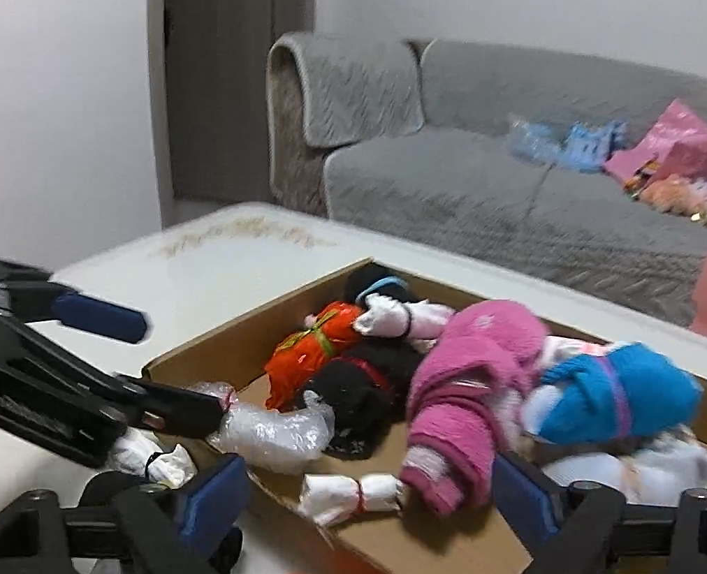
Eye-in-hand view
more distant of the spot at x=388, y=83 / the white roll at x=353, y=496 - the spot at x=388, y=83
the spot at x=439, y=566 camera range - 216 mm
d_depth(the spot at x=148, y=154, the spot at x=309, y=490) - 1308 mm
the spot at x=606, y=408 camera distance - 217 mm
